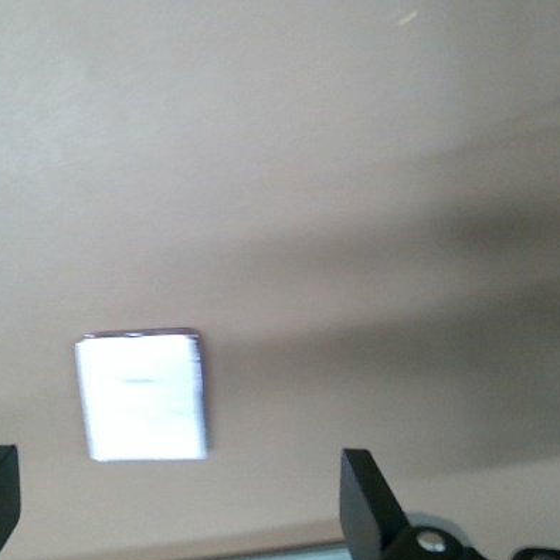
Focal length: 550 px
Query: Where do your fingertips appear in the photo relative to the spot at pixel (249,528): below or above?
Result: above
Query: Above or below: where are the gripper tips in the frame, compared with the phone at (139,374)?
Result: below
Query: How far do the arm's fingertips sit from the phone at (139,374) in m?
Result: 0.199 meters
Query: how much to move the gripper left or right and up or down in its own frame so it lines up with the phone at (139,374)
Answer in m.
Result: left by 0.040 meters and down by 0.035 meters
